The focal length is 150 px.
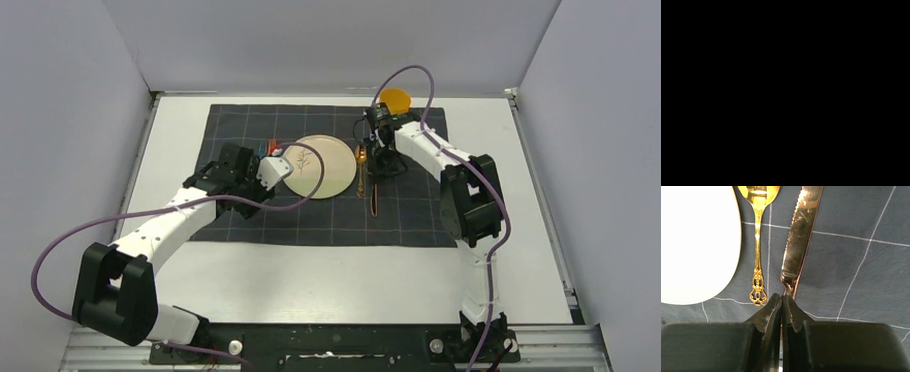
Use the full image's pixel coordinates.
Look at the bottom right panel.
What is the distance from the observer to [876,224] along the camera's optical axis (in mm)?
122

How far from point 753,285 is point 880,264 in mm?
129

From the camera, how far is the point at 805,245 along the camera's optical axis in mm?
139

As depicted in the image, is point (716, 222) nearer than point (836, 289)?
Yes

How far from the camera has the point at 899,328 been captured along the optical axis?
0.18 meters

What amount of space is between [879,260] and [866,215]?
0.04 m

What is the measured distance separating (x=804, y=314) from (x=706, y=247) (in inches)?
4.57

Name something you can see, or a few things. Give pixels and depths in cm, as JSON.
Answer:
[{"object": "plate", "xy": [696, 244], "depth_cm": 14.6}, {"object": "knife", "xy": [799, 236], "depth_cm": 13.6}]

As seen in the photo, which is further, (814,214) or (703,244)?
(703,244)

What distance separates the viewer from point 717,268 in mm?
157

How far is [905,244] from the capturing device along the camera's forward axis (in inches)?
5.03

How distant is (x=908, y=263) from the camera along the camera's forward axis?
0.447ft

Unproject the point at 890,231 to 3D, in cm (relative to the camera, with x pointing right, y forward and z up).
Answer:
(8.7, 12.3, 3.8)

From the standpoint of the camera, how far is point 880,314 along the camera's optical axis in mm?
172

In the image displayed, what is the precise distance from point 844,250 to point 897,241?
1.67 inches

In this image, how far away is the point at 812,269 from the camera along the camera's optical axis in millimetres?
152

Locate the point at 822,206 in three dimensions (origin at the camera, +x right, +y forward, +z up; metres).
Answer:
(0.031, 0.120, 0.057)

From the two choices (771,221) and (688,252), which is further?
(688,252)
